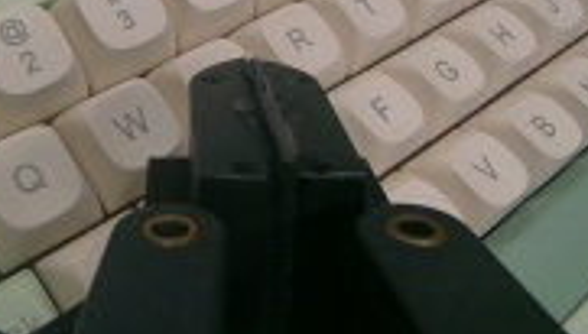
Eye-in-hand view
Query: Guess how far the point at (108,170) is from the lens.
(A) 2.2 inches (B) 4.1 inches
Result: (B) 4.1 inches
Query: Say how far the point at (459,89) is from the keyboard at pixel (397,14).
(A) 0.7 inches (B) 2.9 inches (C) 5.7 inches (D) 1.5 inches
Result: (A) 0.7 inches
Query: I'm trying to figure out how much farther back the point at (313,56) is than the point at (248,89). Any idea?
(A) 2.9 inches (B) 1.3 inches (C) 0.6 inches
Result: (B) 1.3 inches
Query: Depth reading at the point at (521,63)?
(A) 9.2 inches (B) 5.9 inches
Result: (B) 5.9 inches
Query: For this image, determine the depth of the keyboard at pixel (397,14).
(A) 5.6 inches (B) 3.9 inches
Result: (A) 5.6 inches
